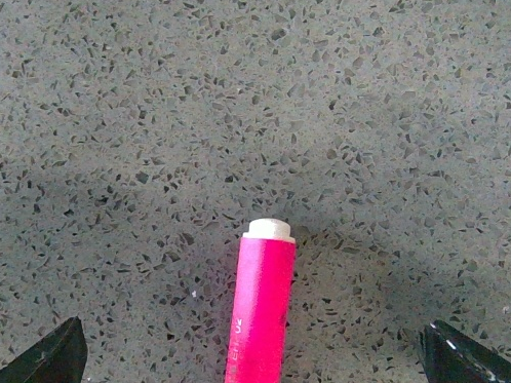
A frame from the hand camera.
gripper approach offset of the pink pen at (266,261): 1.3 centimetres
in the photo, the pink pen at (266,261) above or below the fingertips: above
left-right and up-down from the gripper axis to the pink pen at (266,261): right by 0.6 centimetres, up by 1.2 centimetres
